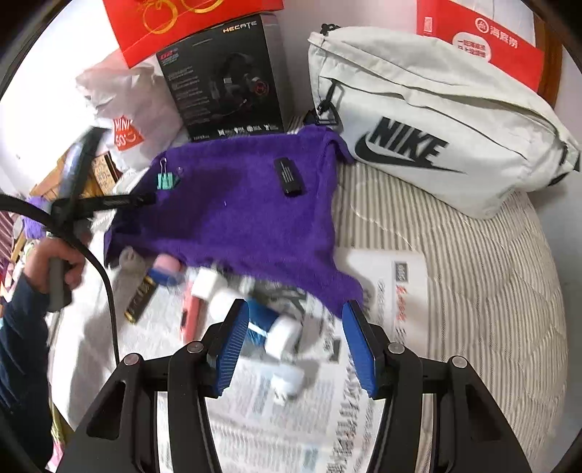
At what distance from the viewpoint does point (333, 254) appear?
0.205 m

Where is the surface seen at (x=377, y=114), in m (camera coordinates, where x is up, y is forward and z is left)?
(0.152, 0.211, -0.094)

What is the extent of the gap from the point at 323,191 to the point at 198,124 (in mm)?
326

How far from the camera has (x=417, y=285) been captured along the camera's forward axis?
18.6 cm

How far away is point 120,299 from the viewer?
234mm

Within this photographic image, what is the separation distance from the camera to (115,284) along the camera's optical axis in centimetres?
25.0

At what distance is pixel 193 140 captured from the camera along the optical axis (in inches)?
16.03

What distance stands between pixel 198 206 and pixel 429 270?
0.994ft

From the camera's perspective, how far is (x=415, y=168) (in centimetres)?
23.0

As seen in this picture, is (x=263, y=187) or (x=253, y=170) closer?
(x=263, y=187)

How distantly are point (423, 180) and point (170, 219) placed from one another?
34.9 cm

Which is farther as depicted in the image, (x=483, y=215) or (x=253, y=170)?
(x=253, y=170)

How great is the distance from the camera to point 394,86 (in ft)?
0.632

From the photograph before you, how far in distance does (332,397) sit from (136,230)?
354 mm

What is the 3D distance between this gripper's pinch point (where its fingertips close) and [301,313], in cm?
7.5

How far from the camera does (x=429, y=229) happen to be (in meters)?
0.227

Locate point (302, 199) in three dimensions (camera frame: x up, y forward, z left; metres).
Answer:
(0.058, 0.269, -0.009)

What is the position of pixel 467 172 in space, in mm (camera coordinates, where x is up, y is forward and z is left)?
(82, 182, -188)

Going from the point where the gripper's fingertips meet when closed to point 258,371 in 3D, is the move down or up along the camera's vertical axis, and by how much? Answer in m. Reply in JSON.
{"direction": "down", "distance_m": 0.073}

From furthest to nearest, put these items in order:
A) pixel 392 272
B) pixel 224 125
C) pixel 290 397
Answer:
pixel 224 125 → pixel 392 272 → pixel 290 397

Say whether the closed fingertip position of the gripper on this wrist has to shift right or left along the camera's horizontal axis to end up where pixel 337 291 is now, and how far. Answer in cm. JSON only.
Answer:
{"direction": "right", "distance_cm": 3.3}

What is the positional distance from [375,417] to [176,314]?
8.70 inches

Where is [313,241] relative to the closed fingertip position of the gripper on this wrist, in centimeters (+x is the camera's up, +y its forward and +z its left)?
(4.2, 6.6, -1.5)

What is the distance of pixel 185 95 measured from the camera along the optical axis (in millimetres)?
313

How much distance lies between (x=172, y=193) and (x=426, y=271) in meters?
0.376

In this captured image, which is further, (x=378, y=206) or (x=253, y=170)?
(x=253, y=170)

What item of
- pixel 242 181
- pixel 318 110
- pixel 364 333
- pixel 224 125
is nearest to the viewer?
pixel 364 333
